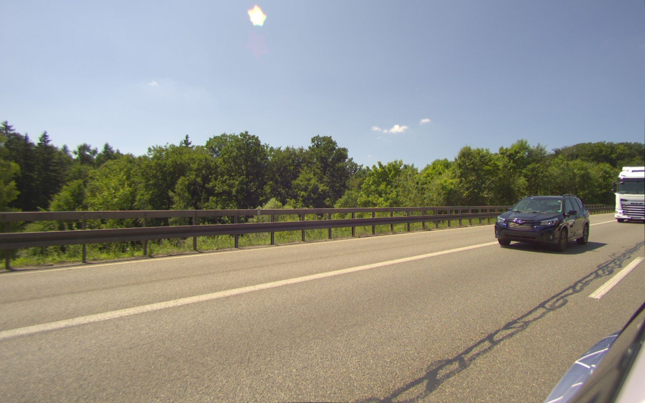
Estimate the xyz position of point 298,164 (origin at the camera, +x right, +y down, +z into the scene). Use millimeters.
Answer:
(-4238, -6968, 72821)

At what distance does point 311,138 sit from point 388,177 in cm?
4398

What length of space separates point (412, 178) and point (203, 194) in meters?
40.7

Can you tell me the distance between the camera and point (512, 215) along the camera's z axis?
10656mm

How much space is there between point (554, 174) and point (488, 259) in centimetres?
5200

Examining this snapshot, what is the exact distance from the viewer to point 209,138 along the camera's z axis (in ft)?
259

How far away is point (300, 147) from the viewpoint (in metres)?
73.8

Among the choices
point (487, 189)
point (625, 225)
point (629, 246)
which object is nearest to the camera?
point (629, 246)

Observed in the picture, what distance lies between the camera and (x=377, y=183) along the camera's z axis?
3619 centimetres

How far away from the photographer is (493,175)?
33.0 meters

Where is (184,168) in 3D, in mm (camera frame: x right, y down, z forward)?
(-26158, -5531, 65425)

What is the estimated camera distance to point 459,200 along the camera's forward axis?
33.1 meters

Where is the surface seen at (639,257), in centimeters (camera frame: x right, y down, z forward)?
(858, 153, 890)

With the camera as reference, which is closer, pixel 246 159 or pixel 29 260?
pixel 29 260

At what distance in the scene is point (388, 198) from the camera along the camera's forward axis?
1308 inches

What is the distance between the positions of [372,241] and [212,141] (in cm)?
7130

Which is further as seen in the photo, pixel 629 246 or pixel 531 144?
pixel 531 144

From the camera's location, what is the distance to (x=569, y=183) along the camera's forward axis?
186 feet

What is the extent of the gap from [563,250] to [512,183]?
1662 inches

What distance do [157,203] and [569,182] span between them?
75841 millimetres

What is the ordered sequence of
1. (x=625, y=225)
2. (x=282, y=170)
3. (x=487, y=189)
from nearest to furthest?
(x=625, y=225) < (x=487, y=189) < (x=282, y=170)

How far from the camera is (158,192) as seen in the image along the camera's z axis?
191ft

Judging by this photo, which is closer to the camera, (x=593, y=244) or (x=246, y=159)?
(x=593, y=244)
